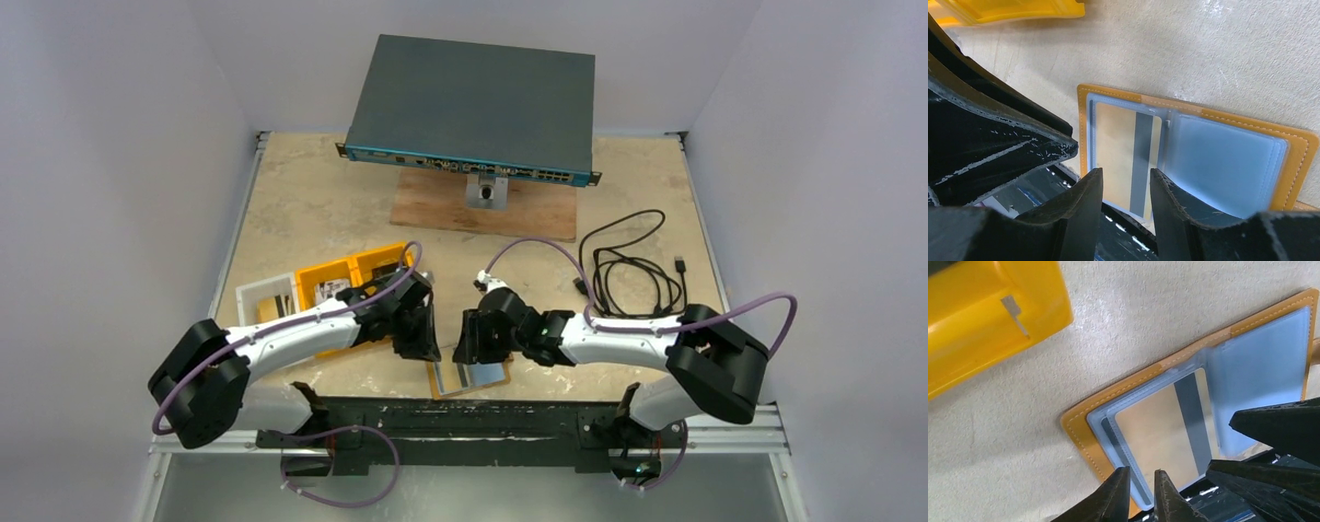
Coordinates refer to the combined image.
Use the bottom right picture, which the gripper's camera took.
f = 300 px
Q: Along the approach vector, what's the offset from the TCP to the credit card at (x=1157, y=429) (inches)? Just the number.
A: 1.3
